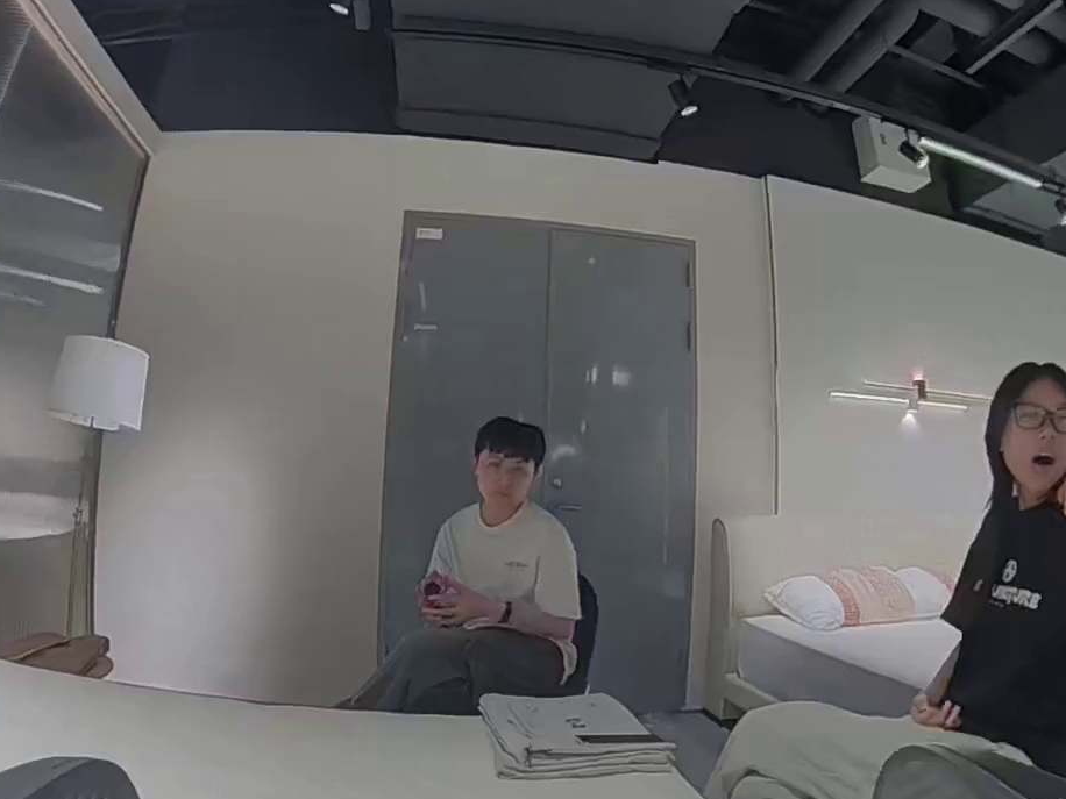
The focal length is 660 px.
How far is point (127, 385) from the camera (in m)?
2.072
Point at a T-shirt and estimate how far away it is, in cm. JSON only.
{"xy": [521, 562], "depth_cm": 185.0}
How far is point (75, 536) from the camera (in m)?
2.431
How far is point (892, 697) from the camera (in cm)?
162.6
